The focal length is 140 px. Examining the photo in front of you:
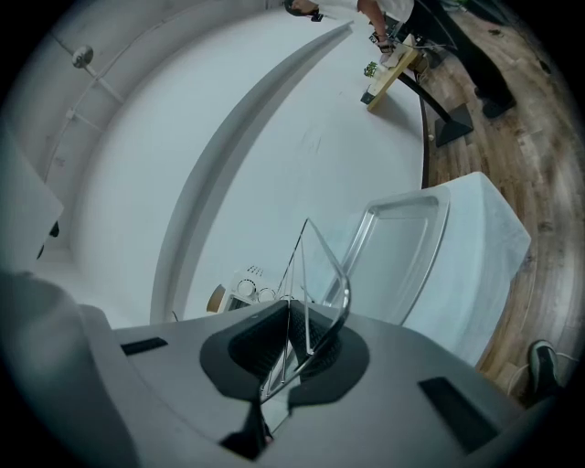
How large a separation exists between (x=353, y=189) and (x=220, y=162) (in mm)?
797

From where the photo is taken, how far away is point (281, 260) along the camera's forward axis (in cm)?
72.5

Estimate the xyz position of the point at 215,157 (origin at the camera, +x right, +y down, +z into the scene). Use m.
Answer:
(-0.442, -0.436, 0.679)

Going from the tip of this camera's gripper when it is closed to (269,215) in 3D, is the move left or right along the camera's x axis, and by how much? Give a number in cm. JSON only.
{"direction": "left", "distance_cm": 11.4}

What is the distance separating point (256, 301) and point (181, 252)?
63.5cm

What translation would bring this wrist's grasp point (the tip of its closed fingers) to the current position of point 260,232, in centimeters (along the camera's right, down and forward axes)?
(-15.7, -5.6, 61.1)

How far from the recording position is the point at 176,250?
674 millimetres

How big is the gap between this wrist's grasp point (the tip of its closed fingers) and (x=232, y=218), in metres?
0.689

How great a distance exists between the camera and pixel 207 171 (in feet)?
2.223

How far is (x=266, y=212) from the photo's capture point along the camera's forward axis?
720 millimetres

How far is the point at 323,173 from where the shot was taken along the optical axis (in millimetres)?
750

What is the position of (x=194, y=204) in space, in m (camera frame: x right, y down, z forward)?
(-0.554, -0.164, 0.681)

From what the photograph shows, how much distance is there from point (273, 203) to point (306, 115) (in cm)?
64.3

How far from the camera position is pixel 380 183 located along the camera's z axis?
792 mm

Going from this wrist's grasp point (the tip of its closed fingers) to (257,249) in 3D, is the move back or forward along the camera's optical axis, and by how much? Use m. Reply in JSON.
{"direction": "forward", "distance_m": 0.609}

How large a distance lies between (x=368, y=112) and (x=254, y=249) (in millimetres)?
1299

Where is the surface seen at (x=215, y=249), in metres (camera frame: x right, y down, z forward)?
(-0.421, 0.087, 0.699)

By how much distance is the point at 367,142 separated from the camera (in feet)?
2.570

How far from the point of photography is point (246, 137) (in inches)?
27.89

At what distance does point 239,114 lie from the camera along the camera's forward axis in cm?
64.7

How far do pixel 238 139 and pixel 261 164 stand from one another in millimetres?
231

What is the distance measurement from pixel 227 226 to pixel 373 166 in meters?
0.979
